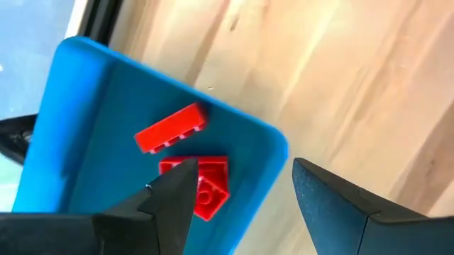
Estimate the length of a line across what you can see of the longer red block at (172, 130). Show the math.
Actual size ≈ 2.4 cm
Endpoints: (166, 117), (177, 140)
Size in the image = sqrt((177 - 166)^2 + (140 - 117)^2) = 25 px
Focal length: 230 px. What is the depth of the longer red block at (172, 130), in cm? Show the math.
Distance = focal length * actual size / size in the image = 230 * 2.4 / 25 = 22.1 cm
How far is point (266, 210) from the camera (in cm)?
24.7
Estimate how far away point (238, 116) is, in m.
0.229
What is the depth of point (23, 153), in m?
0.221
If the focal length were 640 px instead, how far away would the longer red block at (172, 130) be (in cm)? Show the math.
Distance = focal length * actual size / size in the image = 640 * 2.4 / 25 = 61.4 cm
